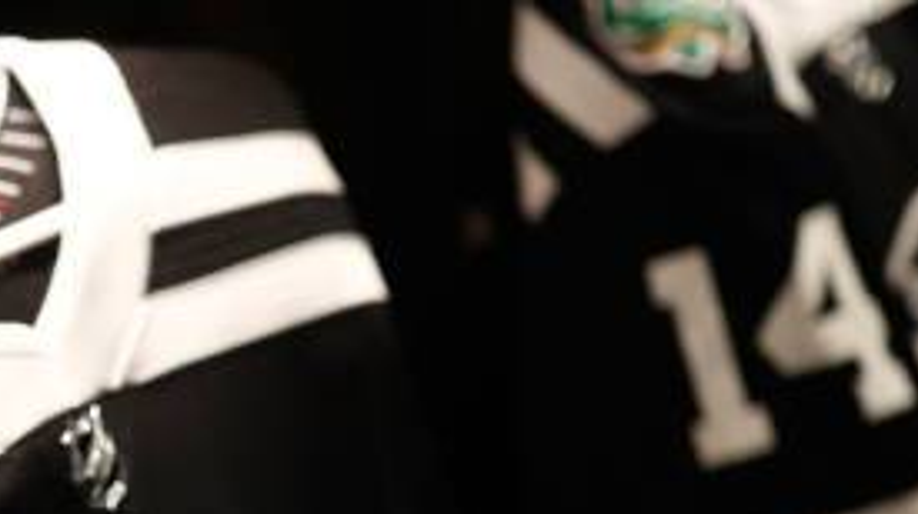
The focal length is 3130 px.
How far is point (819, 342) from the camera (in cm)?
149.0
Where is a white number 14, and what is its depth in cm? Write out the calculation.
Position in the image: (782, 338)
Edge pixels: (685, 358), (882, 318)
Size in the image = sqrt((882 - 685)**2 + (358 - 318)**2) = 201 px
Real size ~ 9.6 cm
Depth = focal length * real size / size in the image = 3130 * 9.6 / 201 = 149.5 cm
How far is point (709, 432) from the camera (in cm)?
149.8
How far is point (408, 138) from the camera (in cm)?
164.9
